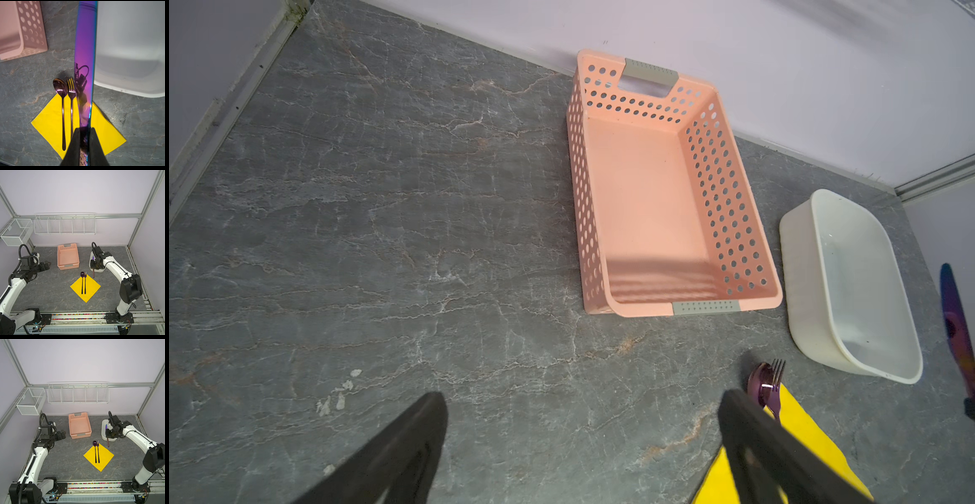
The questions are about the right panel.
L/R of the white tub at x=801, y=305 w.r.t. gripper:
right
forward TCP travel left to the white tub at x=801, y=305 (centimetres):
24.9
